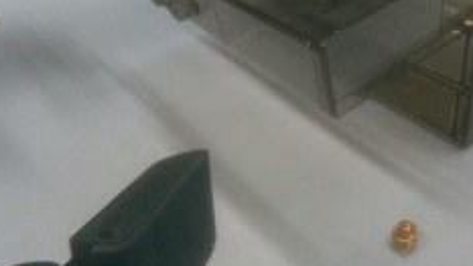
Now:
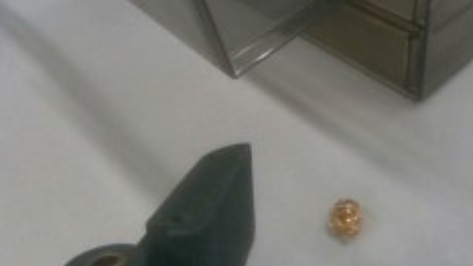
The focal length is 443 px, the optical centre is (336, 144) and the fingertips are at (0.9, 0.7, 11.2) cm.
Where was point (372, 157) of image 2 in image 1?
[425, 191]
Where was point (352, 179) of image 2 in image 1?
[407, 207]
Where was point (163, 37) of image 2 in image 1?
[246, 90]
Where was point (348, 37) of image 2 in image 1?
[404, 95]
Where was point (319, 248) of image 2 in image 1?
[382, 260]
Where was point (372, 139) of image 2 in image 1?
[424, 176]
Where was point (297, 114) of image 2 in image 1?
[361, 155]
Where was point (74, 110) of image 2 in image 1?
[177, 144]
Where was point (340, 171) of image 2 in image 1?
[397, 201]
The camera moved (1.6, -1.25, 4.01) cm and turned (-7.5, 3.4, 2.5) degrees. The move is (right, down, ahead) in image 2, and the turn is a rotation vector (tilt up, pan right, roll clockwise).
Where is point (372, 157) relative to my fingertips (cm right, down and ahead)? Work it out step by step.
In image 1: (425, 191)
Lens distortion: small
Without the rotation = (425, 191) rotated by (7.5, -3.4, -2.5) degrees = (398, 129)
Parallax in y = 129 - 157 = -28 px
Pixels from centre = 129 - 144 = -15 px
Depth = (focal length × move down - pixels from centre × move ahead) / parallax = (443 × (-1.25) - (-15) × 4.01) / (-28) = (-553.75 - (-60.15)) / (-28) = -493.6 / (-28) = 17.6 cm
Right of the camera = (x - centre x) × depth / focal length = (372 - 336) × 17.6 / 443 = 1.4 cm
Down from the camera = (y - centre y) × depth / focal length = (157 - 144) × 17.6 / 443 = 0.5 cm
Offset = (right, down, depth) - fingertips = (1.4, 0.5, 17.6) - (0.9, 0.7, 11.2) = (0.5, -0.2, 6.4) cm
Is that point where the fingertips would close? no
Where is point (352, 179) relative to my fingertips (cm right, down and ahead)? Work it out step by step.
In image 1: (407, 207)
Lens distortion: small
Without the rotation = (407, 207) rotated by (7.5, -3.4, -2.5) degrees = (381, 146)
Parallax in y = 146 - 179 = -33 px
Pixels from centre = 146 - 144 = 2 px
Depth = (focal length × move down - pixels from centre × move ahead) / parallax = (443 × (-1.25) - 2 × 4.01) / (-33) = (-553.75 - 8.02) / (-33) = -561.77 / (-33) = 17.0 cm
Right of the camera = (x - centre x) × depth / focal length = (352 - 336) × 17.0 / 443 = 0.6 cm
Down from the camera = (y - centre y) × depth / focal length = (179 - 144) × 17.0 / 443 = 1.3 cm
Offset = (right, down, depth) - fingertips = (0.6, 1.3, 17.0) - (0.9, 0.7, 11.2) = (-0.3, 0.6, 5.8) cm
Is that point where the fingertips would close? no
